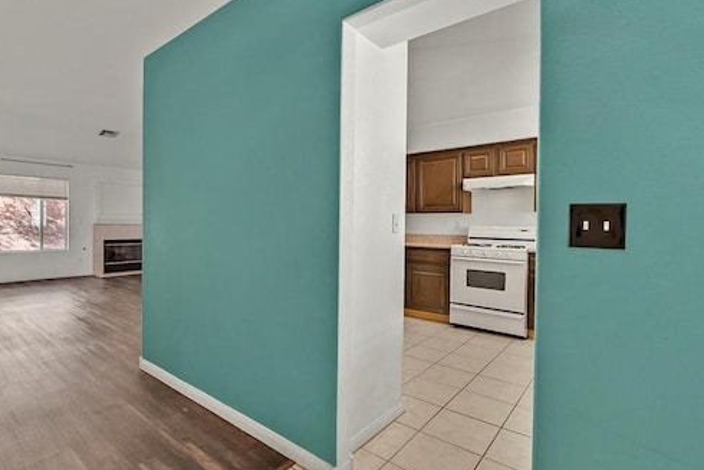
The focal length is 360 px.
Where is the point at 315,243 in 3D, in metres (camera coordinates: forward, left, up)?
(1.80, 0.20, -0.04)

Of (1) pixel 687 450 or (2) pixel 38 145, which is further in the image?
(2) pixel 38 145

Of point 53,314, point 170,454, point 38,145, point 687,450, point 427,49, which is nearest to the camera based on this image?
point 687,450

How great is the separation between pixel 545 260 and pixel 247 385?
1.75 metres

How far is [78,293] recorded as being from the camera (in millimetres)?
5822

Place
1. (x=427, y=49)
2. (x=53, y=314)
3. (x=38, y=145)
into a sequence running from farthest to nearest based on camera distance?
(x=38, y=145) → (x=53, y=314) → (x=427, y=49)

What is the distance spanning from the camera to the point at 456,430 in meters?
2.26

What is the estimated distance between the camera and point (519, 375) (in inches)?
122

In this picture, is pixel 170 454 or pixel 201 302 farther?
pixel 201 302

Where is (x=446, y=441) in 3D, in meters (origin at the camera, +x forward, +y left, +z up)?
(2.13, -0.53, -1.19)

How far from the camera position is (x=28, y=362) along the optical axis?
2900 millimetres

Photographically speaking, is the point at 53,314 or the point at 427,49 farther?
the point at 53,314

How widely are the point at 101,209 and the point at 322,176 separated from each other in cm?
847

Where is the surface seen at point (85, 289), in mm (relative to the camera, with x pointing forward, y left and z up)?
(6217, 4961, -1007)

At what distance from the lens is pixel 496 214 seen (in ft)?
15.9

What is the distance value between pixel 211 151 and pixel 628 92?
2.12 meters

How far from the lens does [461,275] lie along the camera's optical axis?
4414 mm

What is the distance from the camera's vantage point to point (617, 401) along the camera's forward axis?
43.2 inches

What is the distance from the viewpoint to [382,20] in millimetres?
1658

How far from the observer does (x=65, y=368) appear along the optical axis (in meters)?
2.81

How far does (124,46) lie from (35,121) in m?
3.17

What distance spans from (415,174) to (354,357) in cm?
382

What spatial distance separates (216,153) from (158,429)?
174 cm
